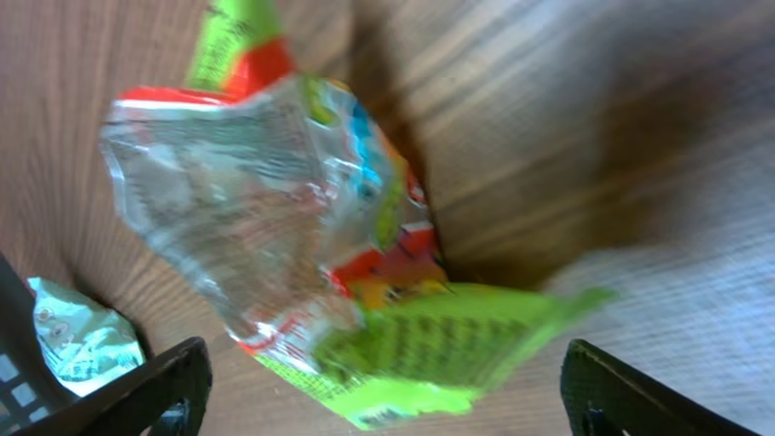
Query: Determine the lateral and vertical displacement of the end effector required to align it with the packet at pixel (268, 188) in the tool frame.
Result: left: 2.8 cm and up: 3.8 cm
